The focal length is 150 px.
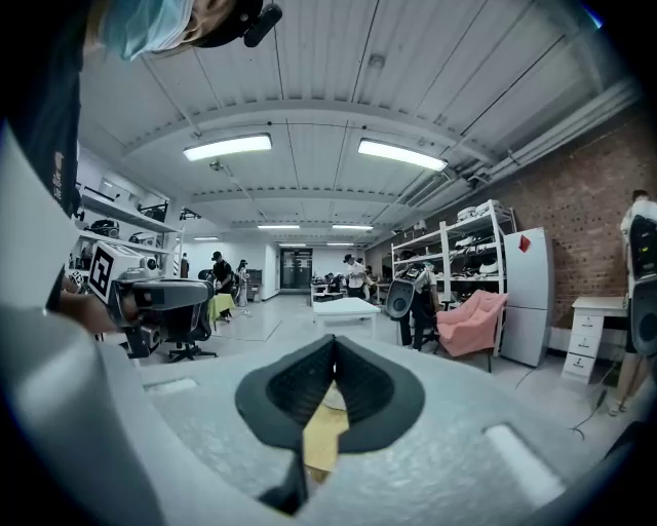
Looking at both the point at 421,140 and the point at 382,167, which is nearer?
the point at 421,140

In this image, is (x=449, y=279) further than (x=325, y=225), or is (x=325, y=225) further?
(x=325, y=225)

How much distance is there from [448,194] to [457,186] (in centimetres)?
33.3

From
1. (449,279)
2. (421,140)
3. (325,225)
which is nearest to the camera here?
(421,140)

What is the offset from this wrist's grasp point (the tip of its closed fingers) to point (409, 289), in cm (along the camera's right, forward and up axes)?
(95.2, 167.5, -30.2)

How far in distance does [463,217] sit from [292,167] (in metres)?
3.057

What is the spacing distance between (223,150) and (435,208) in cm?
425.2

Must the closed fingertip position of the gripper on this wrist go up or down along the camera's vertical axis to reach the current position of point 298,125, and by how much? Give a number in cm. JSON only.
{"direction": "up", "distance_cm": 185.2}

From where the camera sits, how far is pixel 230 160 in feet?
7.107

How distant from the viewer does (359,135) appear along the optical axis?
183.7 cm

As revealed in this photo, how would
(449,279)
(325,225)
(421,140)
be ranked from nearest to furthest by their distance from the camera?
1. (421,140)
2. (449,279)
3. (325,225)

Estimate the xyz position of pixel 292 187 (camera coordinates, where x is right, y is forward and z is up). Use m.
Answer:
(-0.883, 3.214, 1.613)

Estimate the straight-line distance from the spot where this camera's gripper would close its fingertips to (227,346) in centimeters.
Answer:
287.2

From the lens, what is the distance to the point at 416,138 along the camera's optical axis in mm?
1751

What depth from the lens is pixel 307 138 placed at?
1913 mm

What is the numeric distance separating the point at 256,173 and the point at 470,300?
4.149m

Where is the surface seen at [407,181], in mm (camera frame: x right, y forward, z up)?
(1567, 2873, 1649)

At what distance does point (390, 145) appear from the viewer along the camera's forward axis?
5.022 feet

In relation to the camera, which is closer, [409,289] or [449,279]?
[409,289]

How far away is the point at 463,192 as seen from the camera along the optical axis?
7.817ft

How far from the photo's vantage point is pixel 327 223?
5145mm

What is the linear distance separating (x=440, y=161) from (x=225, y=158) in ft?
10.992

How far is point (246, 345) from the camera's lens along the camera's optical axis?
7.125 feet

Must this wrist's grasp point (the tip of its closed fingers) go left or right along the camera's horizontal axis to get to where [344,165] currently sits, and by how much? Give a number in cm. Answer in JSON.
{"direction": "right", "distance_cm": 22.9}

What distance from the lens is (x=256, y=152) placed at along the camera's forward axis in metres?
2.091

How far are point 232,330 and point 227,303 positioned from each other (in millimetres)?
641

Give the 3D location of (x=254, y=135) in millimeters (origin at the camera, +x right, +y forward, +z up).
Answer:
(-878, 1371, 1412)
